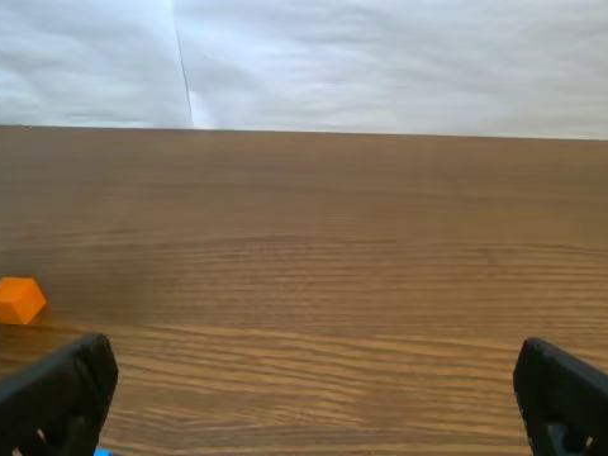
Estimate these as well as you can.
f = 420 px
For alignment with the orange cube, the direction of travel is left.
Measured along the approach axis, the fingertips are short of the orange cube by 174 mm.
